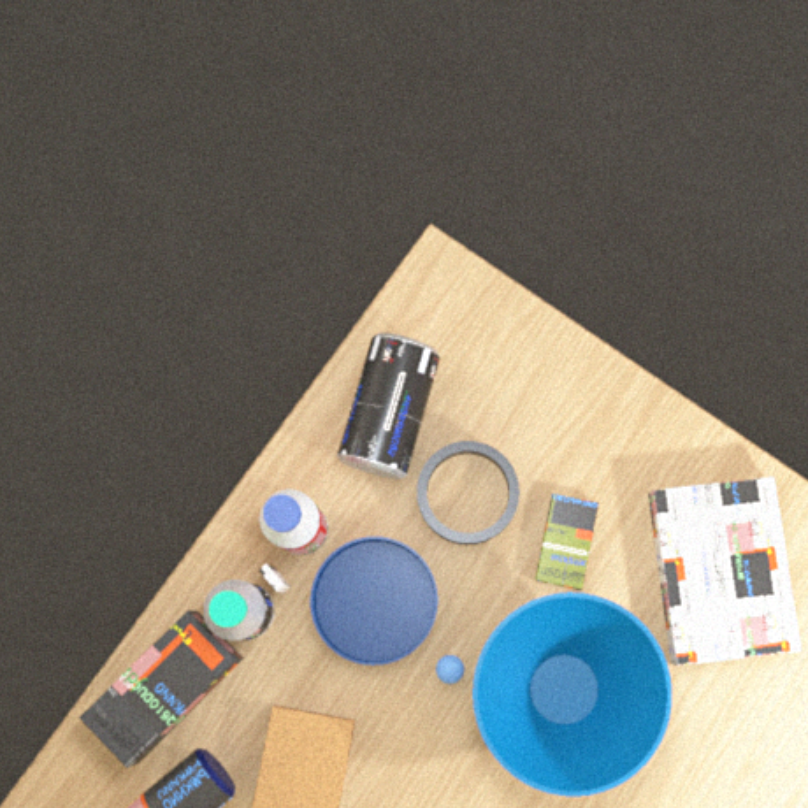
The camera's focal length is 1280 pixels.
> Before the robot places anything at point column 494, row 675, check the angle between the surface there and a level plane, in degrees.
58
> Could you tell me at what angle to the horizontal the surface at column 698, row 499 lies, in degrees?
0
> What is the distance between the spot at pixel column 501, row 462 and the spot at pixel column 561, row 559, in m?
0.104
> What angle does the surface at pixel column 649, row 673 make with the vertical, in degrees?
31
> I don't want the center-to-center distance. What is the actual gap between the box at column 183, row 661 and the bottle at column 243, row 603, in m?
0.005
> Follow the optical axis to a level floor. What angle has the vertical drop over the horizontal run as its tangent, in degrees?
79
